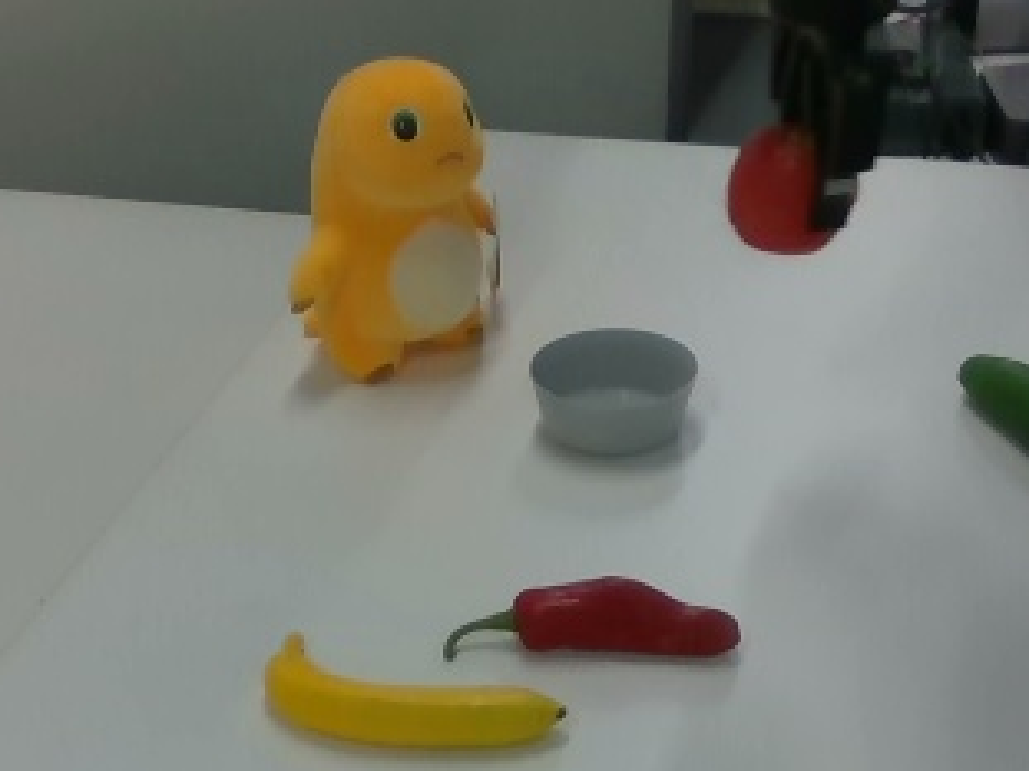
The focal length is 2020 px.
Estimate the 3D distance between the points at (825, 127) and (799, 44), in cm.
5.7
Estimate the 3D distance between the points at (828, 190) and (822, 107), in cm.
4.8
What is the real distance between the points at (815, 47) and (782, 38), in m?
0.06
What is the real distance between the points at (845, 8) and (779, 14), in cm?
4.0
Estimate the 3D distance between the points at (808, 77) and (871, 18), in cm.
5.0
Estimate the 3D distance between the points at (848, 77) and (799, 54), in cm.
6.0
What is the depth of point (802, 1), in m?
1.16
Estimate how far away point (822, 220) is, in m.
1.22
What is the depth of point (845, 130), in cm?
116.1
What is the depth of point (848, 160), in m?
1.18
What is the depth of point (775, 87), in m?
1.27
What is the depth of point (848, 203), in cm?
121.2
